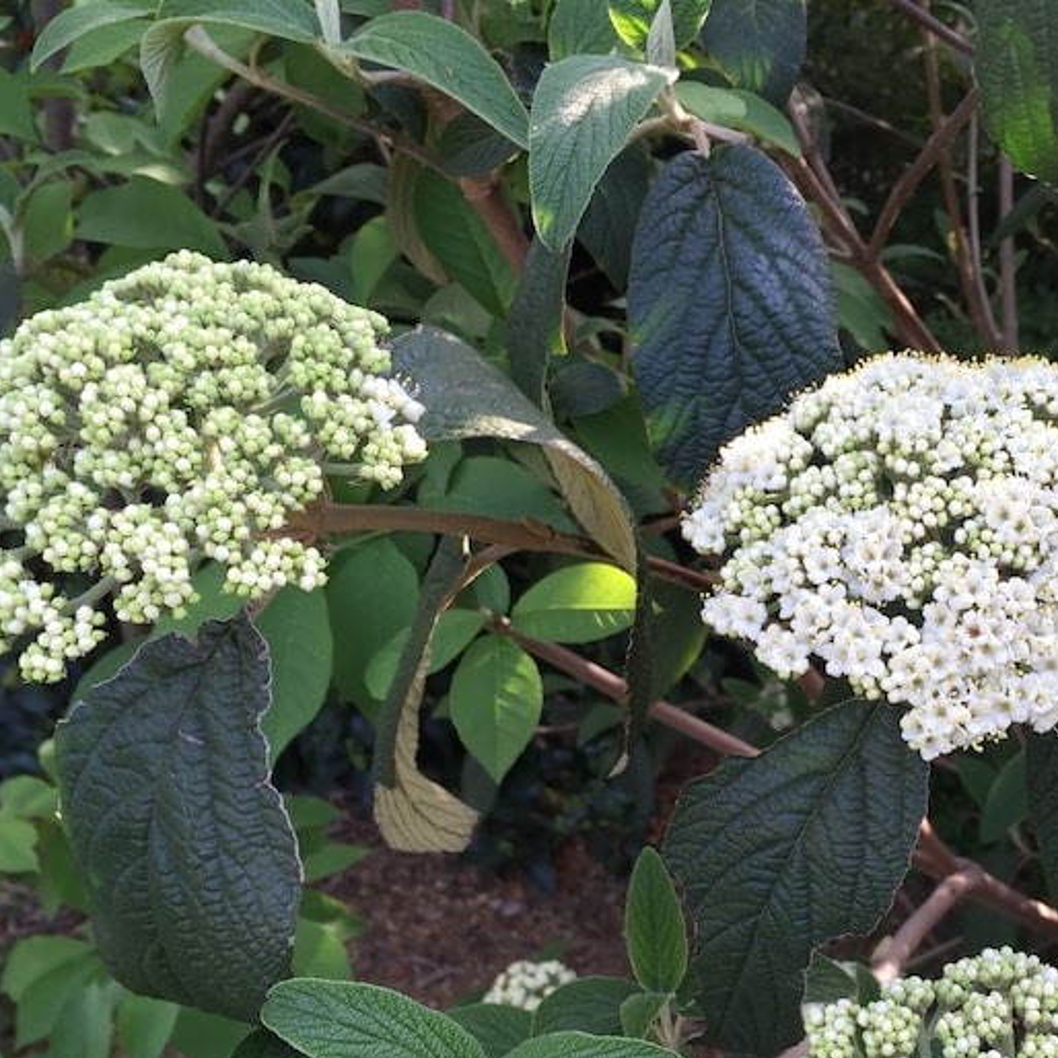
> the depth at the drooping leaf at (182, 824)? [m]
Close to 0.429 m.
> Which object lies further away from the lens, the surface at (71, 422) or the surface at (420, 812)?
The surface at (420, 812), by depth.
> What's the distance from my viewpoint to the surface at (962, 628)? [m]
It's 0.421 m away.
> How far does the surface at (1052, 470) lie from the point of view of this shot? [m]
0.439 m from the camera.
> need distance the surface at (1052, 470) to the drooping leaf at (182, 824)
[m]
Estimated: 0.199 m.
